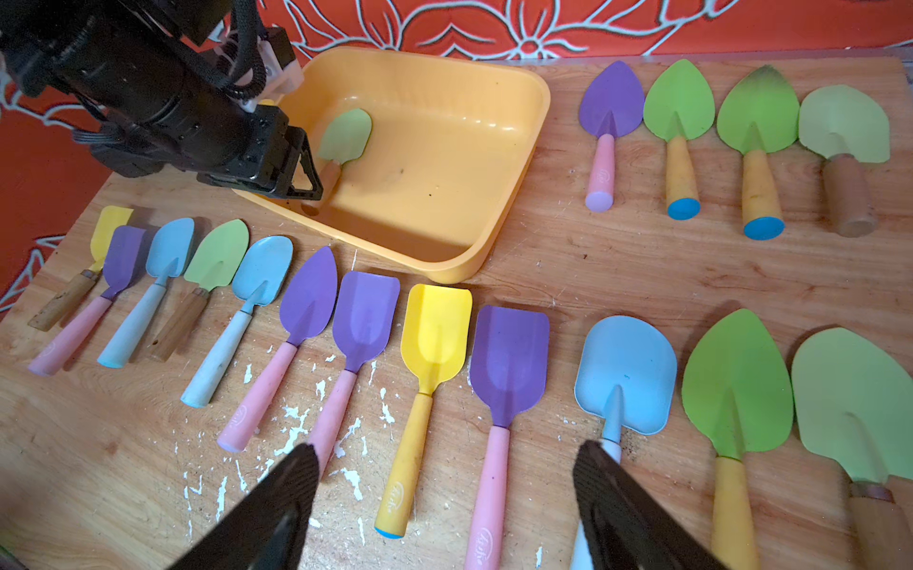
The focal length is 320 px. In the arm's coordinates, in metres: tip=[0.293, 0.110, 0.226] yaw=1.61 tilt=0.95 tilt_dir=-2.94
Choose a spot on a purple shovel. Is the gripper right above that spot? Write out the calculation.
Purple shovel: pixel (309, 299)
Going straight down, the gripper lands at: (501, 456)
Error right in the image ≈ -0.216 m
Error up in the image ≈ 0.153 m
Image right, in the arm's axes = (cos(yaw), sin(yaw)) = (cos(1.61), sin(1.61)) = (-0.039, 0.999)
Image up, in the arm's axes = (-sin(yaw), cos(yaw)) = (-0.999, -0.039)
Move = error right × image right + error up × image up = -0.216 × (-0.039, 0.999) + 0.153 × (-0.999, -0.039) = (-0.144, -0.222) m
New position = tip + move = (0.293, 0.110) + (-0.144, -0.222) = (0.149, -0.112) m
Distance to move = √((-0.144)² + (-0.222)²) = 0.265 m
Lined up (within 0.02 m)? 0.265 ≥ 0.02, so no
